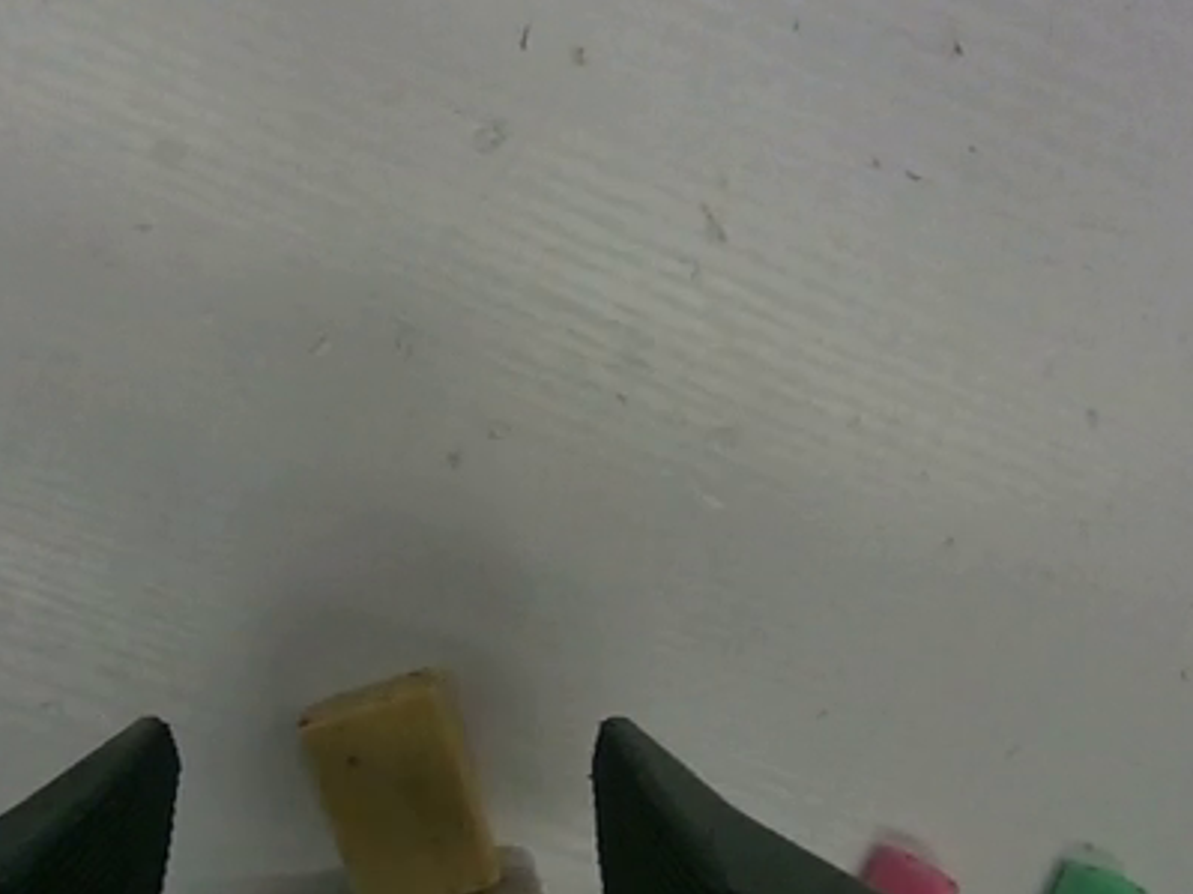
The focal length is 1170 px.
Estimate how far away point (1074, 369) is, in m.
0.171
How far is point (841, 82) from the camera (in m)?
0.163
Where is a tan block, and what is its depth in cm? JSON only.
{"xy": [387, 743], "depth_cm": 16.8}
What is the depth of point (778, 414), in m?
0.172
